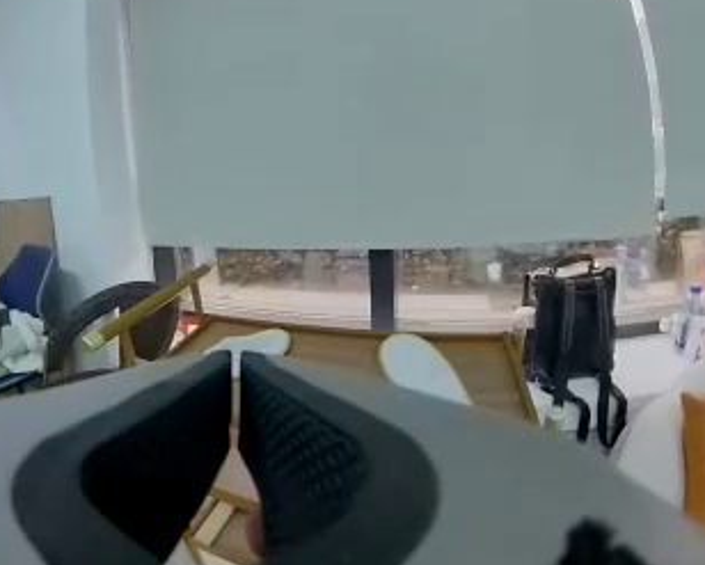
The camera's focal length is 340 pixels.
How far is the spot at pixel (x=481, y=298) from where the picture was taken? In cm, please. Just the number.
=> 141
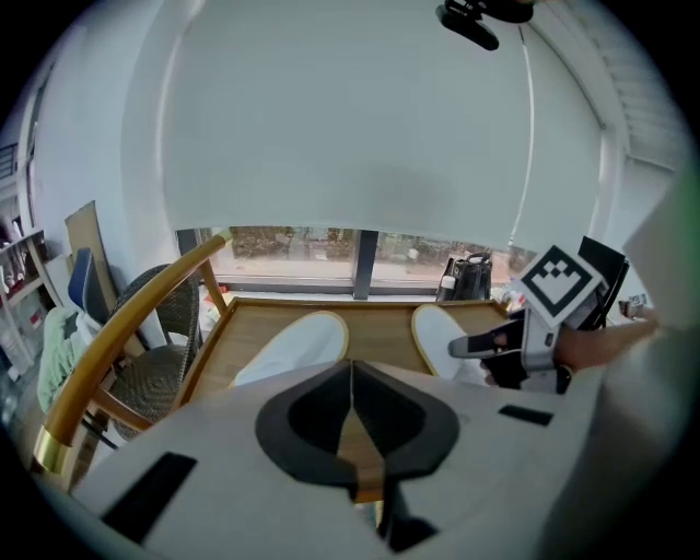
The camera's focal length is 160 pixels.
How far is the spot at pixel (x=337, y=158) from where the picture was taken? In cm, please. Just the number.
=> 49
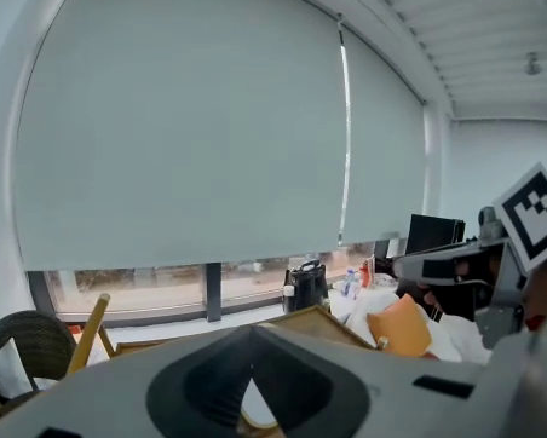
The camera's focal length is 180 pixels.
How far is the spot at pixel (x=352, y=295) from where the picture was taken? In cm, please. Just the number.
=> 125
